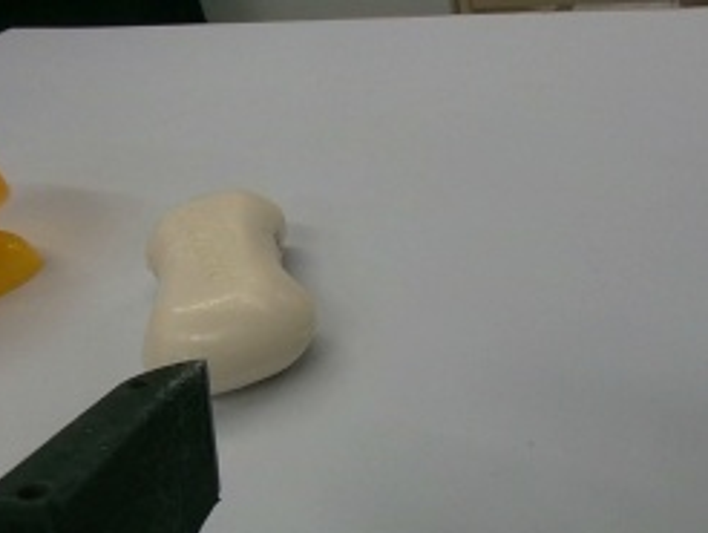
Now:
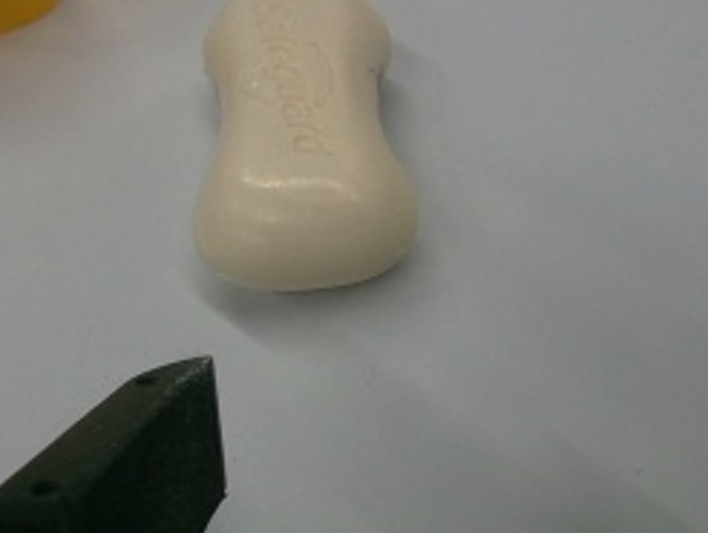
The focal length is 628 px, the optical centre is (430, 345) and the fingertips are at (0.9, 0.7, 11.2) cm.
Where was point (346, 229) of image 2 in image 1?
[255, 325]
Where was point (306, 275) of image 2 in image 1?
[231, 368]
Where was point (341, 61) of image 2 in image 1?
[240, 226]
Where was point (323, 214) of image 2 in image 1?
[235, 318]
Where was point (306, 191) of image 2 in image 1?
[219, 305]
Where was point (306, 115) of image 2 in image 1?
[217, 261]
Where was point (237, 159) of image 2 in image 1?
[168, 299]
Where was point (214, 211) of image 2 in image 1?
[156, 338]
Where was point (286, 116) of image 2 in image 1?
[202, 265]
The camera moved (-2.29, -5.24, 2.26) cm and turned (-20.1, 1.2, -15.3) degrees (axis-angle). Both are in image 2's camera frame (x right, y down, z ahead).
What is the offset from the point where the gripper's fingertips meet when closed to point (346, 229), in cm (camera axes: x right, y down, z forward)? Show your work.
Same point in image 1: (255, 325)
Lens distortion: small
With the camera's turn undone = (255, 325) rotated by (20.1, -1.2, 15.3) degrees = (268, 40)
Parallax in y = 40 - 229 = -189 px
Pixels from centre = 40 - 345 = -305 px
Depth = (focal length × move down - pixels from centre × move ahead) / parallax = (628 × (-5.24) - (-305) × 2.26) / (-189) = (-3290.72 - (-689.3)) / (-189) = -2601.42 / (-189) = 13.8 cm
Right of the camera = (x - centre x) × depth / focal length = (346 - 430) × 13.8 / 628 = -1.8 cm
Down from the camera = (y - centre y) × depth / focal length = (229 - 345) × 13.8 / 628 = -2.5 cm
Offset = (right, down, depth) - fingertips = (-1.8, -2.5, 13.8) - (0.9, 0.7, 11.2) = (-2.7, -3.2, 2.6) cm
Between the fingers? no
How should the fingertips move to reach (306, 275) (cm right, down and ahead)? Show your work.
Same point in image 1: (231, 368)
Lens distortion: small
With the camera's turn undone = (231, 368) rotated by (20.1, -1.2, 15.3) degrees = (235, 82)
Parallax in y = 82 - 275 = -193 px
Pixels from centre = 82 - 345 = -263 px
Depth = (focal length × move down - pixels from centre × move ahead) / parallax = (628 × (-5.24) - (-263) × 2.26) / (-193) = (-3290.72 - (-594.38)) / (-193) = -2696.34 / (-193) = 14.0 cm
Right of the camera = (x - centre x) × depth / focal length = (306 - 430) × 14.0 / 628 = -2.8 cm
Down from the camera = (y - centre y) × depth / focal length = (275 - 345) × 14.0 / 628 = -1.6 cm
Offset = (right, down, depth) - fingertips = (-2.8, -1.6, 14.0) - (0.9, 0.7, 11.2) = (-3.7, -2.3, 2.8) cm
Between the fingers? no
